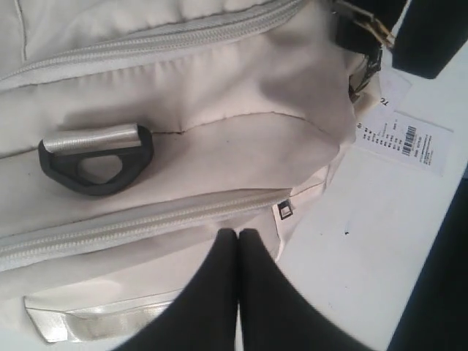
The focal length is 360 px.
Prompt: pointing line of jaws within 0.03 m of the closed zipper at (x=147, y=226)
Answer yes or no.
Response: No.

